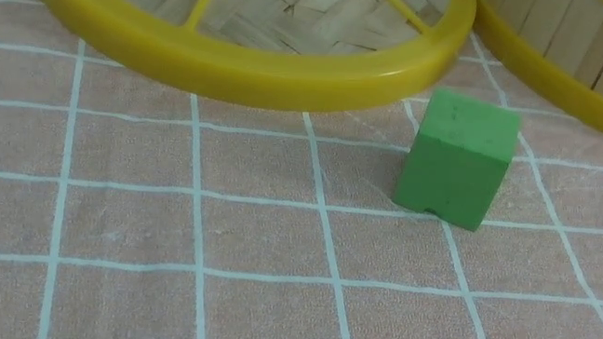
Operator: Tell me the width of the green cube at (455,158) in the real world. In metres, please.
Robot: 0.035 m
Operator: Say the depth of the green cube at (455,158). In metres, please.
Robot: 0.304 m
